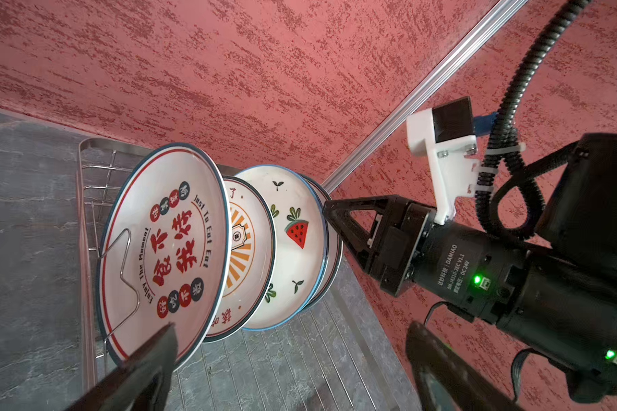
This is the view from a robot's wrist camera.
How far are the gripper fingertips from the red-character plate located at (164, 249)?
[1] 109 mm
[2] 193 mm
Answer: 2
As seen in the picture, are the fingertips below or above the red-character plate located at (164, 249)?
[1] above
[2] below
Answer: 2
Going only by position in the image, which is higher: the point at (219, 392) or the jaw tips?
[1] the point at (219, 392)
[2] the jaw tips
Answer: 2
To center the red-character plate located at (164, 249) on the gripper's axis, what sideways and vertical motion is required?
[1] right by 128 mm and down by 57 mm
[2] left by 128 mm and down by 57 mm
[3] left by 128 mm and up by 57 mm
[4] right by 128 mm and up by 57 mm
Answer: 2
